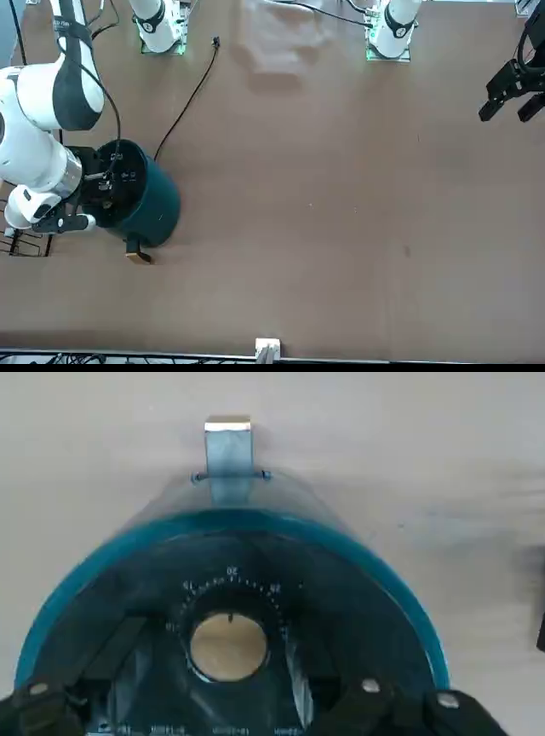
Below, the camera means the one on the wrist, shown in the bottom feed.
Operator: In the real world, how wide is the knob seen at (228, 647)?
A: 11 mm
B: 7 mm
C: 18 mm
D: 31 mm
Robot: D
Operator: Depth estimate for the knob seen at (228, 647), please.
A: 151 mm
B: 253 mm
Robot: A
